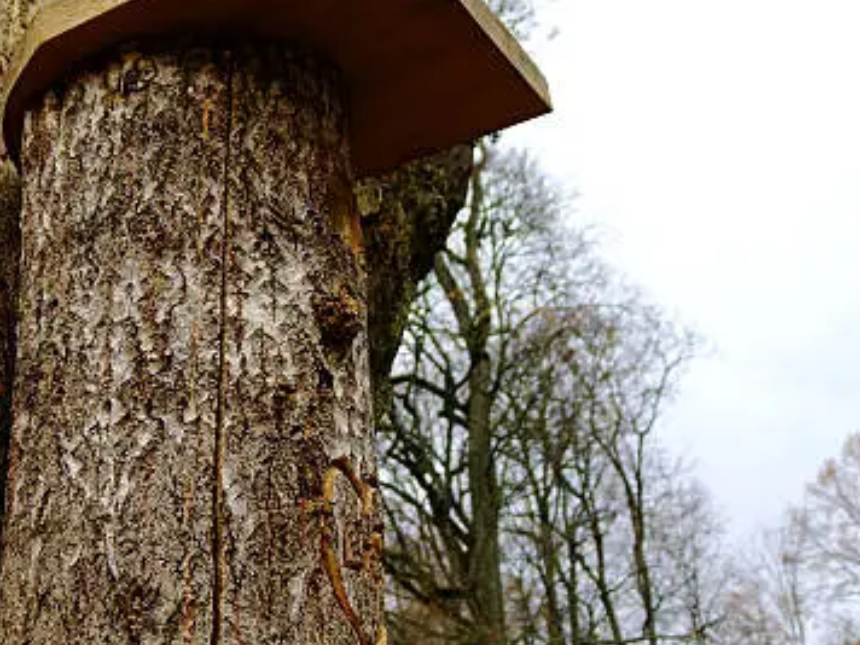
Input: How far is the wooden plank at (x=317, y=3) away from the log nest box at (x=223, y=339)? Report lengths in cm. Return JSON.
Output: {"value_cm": 17.6}
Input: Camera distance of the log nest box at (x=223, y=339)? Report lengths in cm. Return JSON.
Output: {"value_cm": 73.1}
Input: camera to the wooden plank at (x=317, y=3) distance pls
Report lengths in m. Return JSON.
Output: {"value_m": 0.775}
